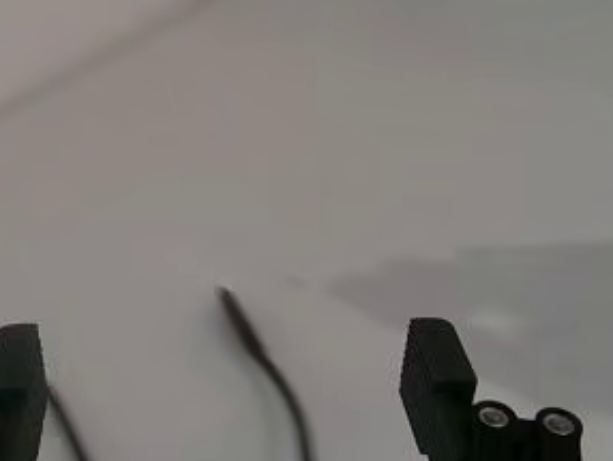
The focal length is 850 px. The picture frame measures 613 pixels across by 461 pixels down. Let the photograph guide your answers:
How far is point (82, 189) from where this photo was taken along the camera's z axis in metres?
0.45

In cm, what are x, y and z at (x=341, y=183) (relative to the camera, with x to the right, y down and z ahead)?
(1.7, -2.3, 43.4)

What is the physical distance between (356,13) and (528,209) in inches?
11.22

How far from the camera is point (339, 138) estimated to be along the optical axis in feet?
1.55

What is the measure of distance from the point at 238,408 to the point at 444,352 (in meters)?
0.16

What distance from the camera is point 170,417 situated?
0.31m

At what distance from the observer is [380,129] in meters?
0.48

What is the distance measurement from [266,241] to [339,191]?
5.2 centimetres

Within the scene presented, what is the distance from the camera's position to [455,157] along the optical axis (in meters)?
0.44

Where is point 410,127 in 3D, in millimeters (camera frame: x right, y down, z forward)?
(55, -56, 477)

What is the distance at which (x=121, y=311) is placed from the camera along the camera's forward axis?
36.2 centimetres

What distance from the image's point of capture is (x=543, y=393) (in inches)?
12.01

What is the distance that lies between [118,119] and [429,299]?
257mm

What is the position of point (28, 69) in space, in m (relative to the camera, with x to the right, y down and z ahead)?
(-0.182, -0.106, 0.540)

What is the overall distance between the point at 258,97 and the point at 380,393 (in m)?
0.27

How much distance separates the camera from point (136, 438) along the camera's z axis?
0.30 metres

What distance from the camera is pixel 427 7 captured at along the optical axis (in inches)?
24.91

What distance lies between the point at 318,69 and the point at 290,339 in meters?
0.26
